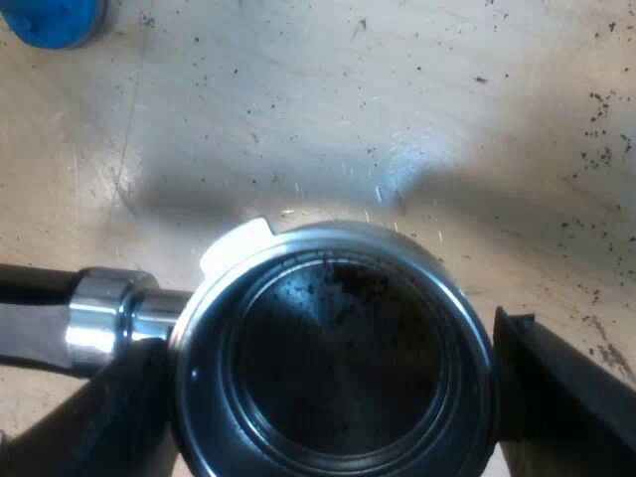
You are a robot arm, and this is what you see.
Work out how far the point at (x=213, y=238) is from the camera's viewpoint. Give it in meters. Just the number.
0.278
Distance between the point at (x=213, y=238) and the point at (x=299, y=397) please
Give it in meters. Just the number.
0.163
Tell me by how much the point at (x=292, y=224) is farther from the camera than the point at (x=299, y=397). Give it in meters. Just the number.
0.141
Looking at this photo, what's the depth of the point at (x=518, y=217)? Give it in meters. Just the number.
0.243
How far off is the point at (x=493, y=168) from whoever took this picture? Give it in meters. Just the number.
0.242
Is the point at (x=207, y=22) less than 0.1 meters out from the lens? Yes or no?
no
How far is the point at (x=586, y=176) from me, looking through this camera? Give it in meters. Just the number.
0.234
